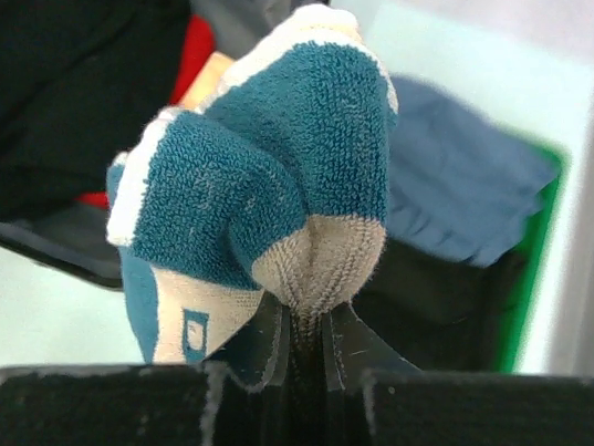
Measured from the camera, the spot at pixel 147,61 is 49.6cm away.
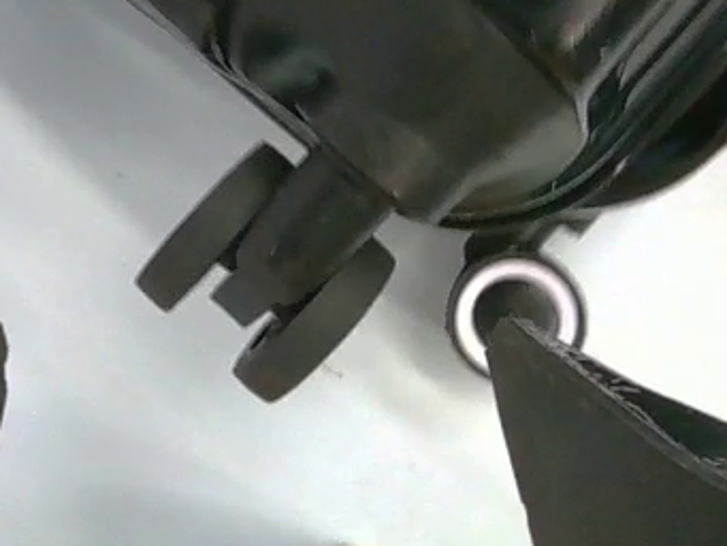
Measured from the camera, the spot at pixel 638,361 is 37.3cm away.
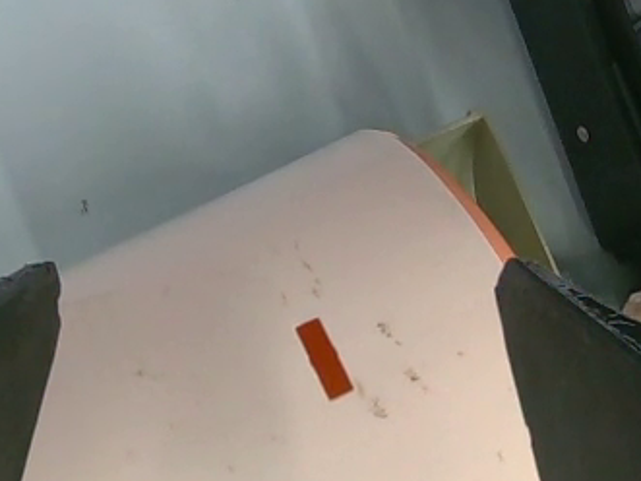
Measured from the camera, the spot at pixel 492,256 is 21.5cm away.
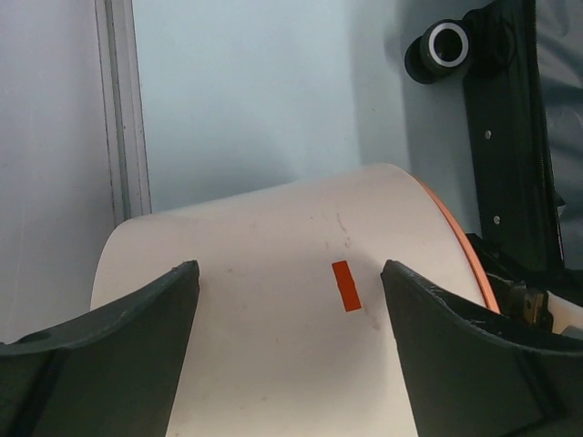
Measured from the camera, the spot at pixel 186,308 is 13.2cm away.
